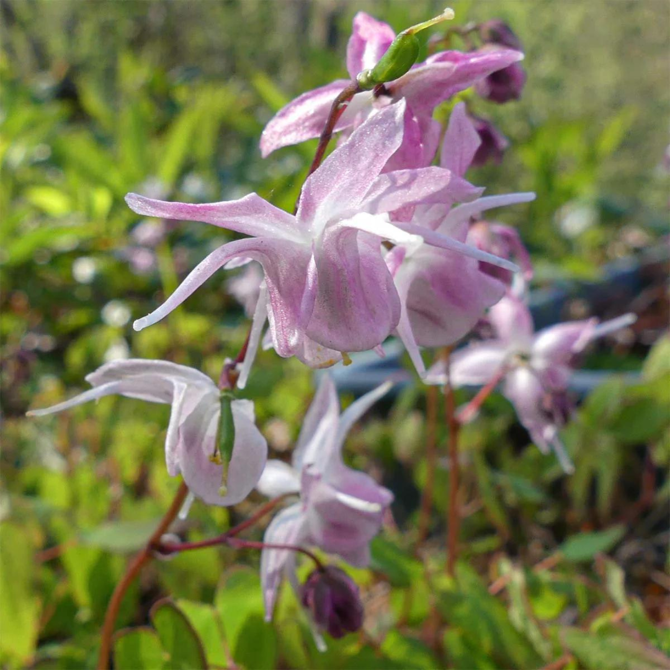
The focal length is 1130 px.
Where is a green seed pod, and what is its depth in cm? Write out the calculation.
Pixel: (225, 438)
Endpoints: (221, 495), (227, 391)
Size in the image = √((227 - 221)² + (495 - 391)²) = 104 px
Physical size ≈ 1.1 cm
Distance from the camera = focal length × physical size / size in the image = 1130 × 1.1 / 104 = 12.0 cm
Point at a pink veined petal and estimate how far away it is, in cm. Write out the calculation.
Pixel: (226, 214)
Endpoints: (126, 202), (296, 224)
Size in the image = √((296 - 126)² + (224 - 202)²) = 171 px
Physical size ≈ 1.7 cm
Distance from the camera = focal length × physical size / size in the image = 1130 × 1.7 / 171 = 11.2 cm
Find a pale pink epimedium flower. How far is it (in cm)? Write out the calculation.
Pixel: (324, 245)
Endpoints: (136, 328), (455, 175)
Size in the image = √((455 - 136)² + (328 - 175)²) = 354 px
Physical size ≈ 3.4 cm
Distance from the camera = focal length × physical size / size in the image = 1130 × 3.4 / 354 = 10.9 cm
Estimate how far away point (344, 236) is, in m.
0.110
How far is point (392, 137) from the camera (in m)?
0.108
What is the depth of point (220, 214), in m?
0.108
